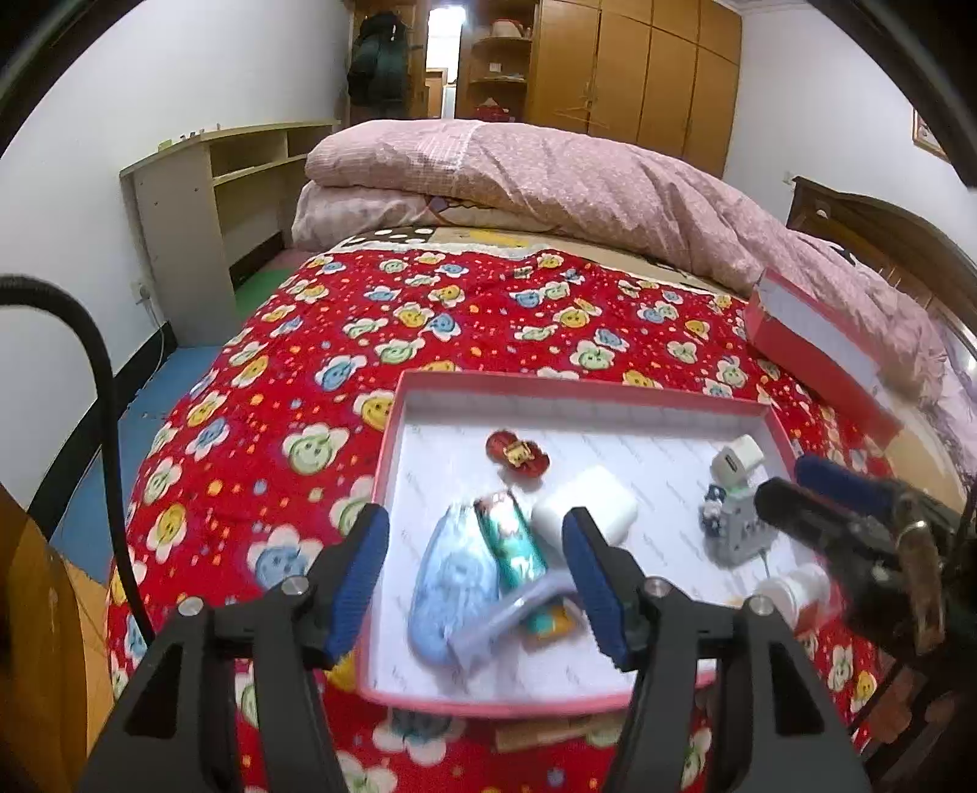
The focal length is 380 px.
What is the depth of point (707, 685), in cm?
12.9
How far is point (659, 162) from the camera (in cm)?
62.2
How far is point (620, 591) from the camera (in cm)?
7.4
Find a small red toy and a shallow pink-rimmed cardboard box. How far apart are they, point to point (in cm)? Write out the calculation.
Small red toy: at (524, 458), depth ≈ 20.1 cm
Shallow pink-rimmed cardboard box: at (656, 438), depth ≈ 23.6 cm
Offset in the image plane ≈ 9.9 cm
Depth offset = 23.6 − 20.1 = 3.5 cm
Distance = √(offset in the image plane² + depth offset²) = √(9.9² + 3.5²) = 10.5 cm
